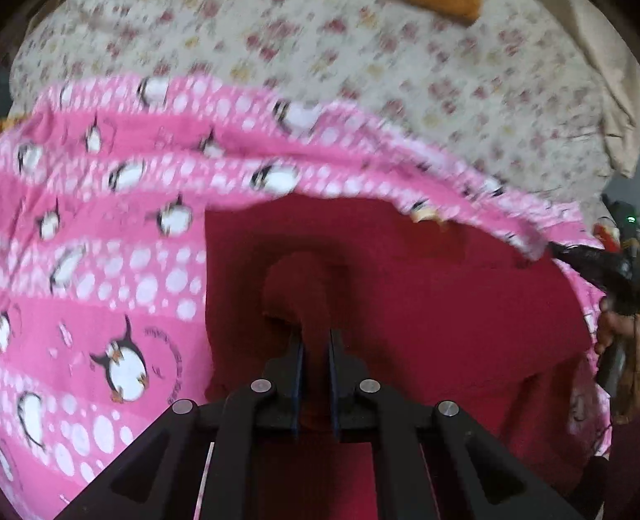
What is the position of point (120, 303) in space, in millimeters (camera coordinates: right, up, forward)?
(-147, -30, 143)

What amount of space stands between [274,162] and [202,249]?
0.14m

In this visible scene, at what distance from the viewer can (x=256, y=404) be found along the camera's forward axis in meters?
0.06

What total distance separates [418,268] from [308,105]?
0.675ft

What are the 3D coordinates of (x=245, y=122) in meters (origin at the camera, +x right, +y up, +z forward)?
(-0.084, 0.157, 0.250)

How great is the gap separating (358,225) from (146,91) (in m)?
0.31

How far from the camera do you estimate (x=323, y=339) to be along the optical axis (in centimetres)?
10.8

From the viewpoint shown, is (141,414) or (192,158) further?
(192,158)

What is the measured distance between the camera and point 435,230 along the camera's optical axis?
0.824ft

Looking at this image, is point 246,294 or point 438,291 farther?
point 438,291

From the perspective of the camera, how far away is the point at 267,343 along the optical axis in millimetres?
129

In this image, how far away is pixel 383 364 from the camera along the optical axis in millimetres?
128

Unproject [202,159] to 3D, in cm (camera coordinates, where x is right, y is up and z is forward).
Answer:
(-13.7, 11.9, 26.1)

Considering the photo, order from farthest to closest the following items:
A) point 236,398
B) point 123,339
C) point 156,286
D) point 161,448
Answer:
point 156,286
point 123,339
point 236,398
point 161,448

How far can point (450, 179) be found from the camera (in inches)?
12.24

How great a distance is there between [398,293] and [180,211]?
201 millimetres

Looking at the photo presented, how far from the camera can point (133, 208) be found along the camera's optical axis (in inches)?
7.91

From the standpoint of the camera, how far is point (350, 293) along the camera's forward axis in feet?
0.49

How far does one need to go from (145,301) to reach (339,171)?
24.6 cm

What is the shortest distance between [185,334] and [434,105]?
394 mm

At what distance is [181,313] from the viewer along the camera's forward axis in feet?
0.50

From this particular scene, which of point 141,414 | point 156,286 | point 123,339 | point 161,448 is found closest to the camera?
point 161,448

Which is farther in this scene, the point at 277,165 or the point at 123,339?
the point at 277,165
